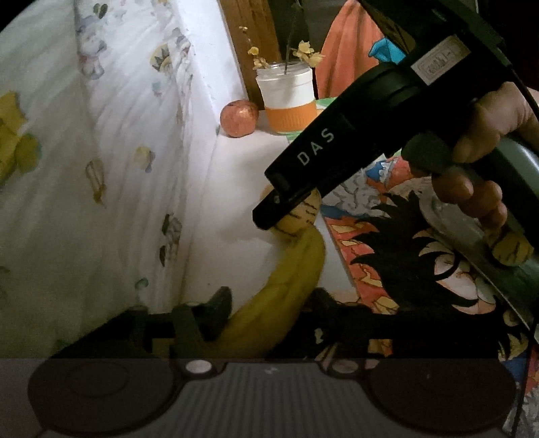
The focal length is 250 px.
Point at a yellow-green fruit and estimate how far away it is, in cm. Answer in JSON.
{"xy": [302, 216], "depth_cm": 17.1}
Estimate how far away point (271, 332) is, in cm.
12.8
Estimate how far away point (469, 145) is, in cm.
8.8
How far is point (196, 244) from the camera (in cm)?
22.7
